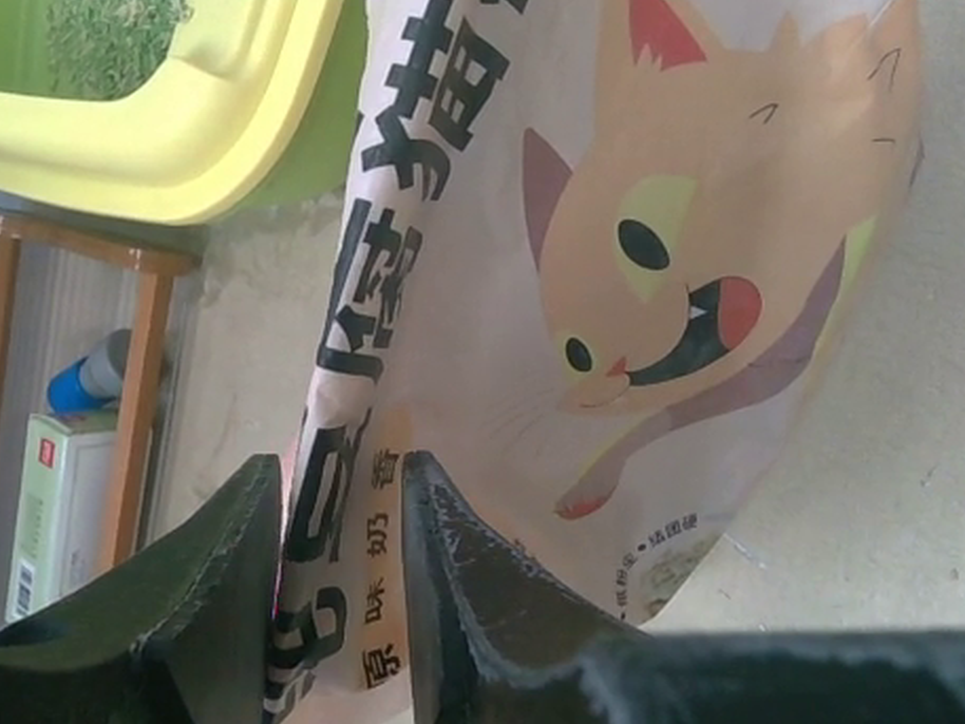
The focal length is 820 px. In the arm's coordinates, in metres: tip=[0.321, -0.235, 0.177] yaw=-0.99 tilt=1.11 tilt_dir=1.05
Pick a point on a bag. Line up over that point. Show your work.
Bag: at (636, 148)
Going straight down, the gripper lands at: (678, 445)
Gap right in the picture ≈ 0.041 m (measured in the arm's xy plane; from this camera angle, the point appears left of the landing spot)
Gap up in the picture ≈ 0.060 m
Picture right, in the arm's axes = (cos(yaw), sin(yaw)) = (cos(-0.99), sin(-0.99)) = (0.549, -0.836)
Picture up, in the arm's axes = (-sin(yaw), cos(yaw)) = (0.836, 0.549)
Move = gap right × picture right + gap up × picture up = 0.041 × (0.549, -0.836) + 0.060 × (0.836, 0.549) = (0.073, -0.001) m
New position = tip + move = (0.321, -0.235) + (0.073, -0.001) = (0.394, -0.236) m
Length of the move = √(0.073² + (-0.001)²) = 0.073 m
Lined up before the move (within 0.02 m)? 0.073 ≥ 0.02, so no
